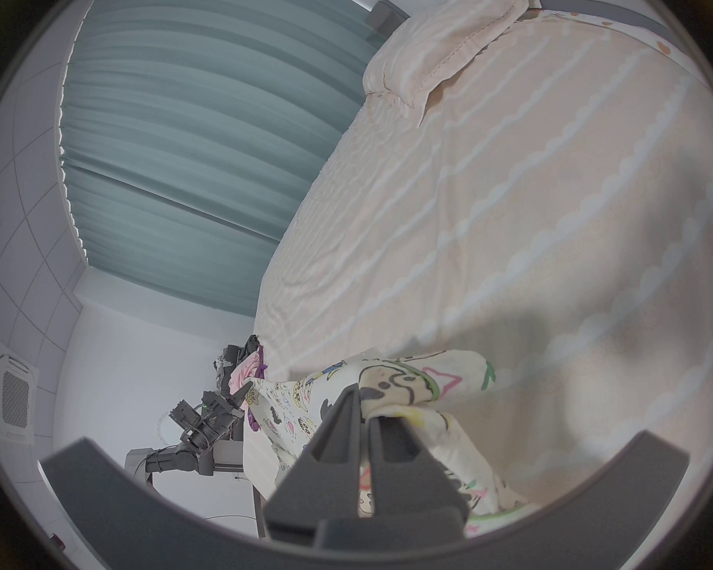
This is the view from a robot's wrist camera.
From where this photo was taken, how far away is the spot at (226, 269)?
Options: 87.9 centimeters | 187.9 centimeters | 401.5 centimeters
187.9 centimeters

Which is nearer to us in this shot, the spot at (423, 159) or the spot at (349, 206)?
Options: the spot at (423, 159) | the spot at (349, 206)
the spot at (423, 159)

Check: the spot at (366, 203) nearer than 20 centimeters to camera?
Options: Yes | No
No

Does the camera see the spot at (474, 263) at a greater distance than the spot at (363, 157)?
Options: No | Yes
No

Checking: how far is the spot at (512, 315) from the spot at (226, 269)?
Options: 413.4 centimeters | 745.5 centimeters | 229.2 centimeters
229.2 centimeters

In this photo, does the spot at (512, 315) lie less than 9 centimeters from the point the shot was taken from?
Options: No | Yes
No

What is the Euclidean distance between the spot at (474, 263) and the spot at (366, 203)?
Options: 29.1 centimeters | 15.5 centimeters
29.1 centimeters

